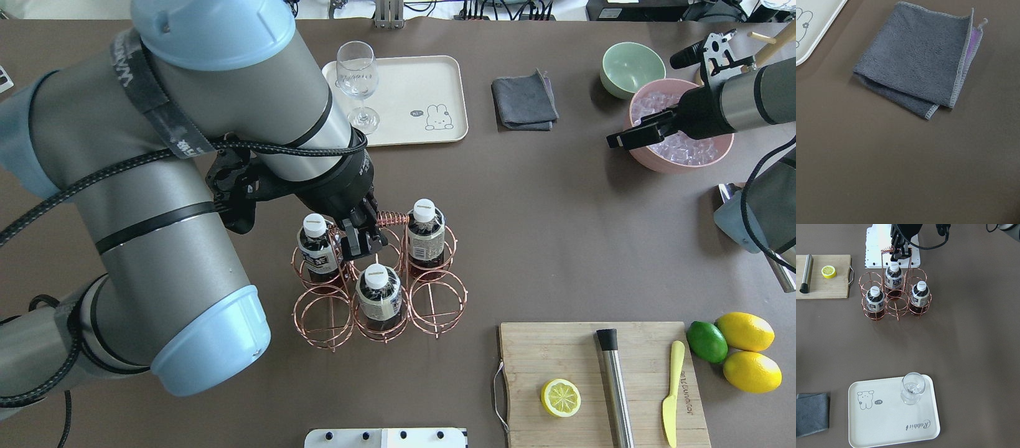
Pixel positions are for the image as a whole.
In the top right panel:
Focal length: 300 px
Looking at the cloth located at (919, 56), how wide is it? It's about 12.3cm across.
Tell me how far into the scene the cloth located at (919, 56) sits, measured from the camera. Roughly 36.2cm.
